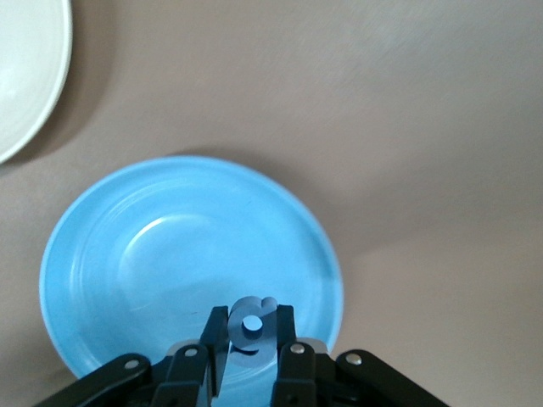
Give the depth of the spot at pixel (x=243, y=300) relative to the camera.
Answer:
15.4 cm
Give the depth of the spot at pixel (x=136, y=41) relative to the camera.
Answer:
20.2 cm
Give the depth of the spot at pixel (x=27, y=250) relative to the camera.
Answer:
23.2 cm
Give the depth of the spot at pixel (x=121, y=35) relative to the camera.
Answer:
20.1 cm
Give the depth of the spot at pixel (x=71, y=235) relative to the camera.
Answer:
21.1 cm
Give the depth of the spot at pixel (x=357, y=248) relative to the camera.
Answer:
23.8 cm
